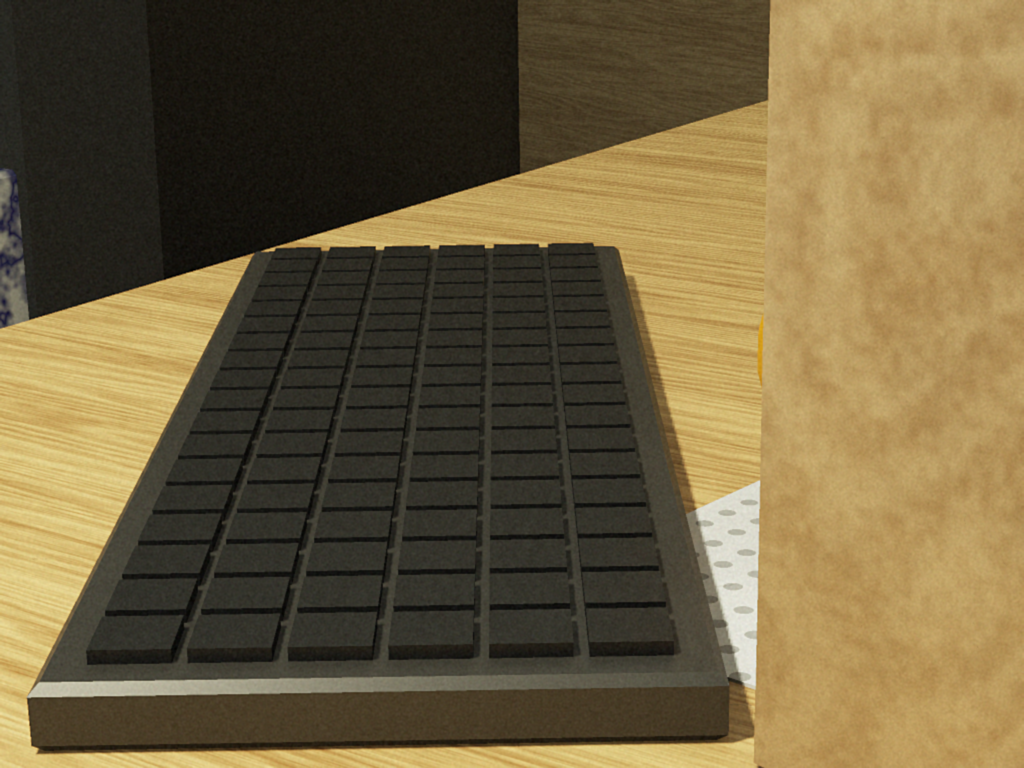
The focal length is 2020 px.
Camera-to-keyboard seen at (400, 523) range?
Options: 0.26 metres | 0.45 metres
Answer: 0.45 metres
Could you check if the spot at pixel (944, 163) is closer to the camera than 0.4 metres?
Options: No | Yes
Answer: Yes
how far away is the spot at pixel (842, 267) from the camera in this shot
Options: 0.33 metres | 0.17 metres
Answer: 0.33 metres
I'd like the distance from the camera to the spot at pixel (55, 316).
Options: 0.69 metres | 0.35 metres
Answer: 0.69 metres
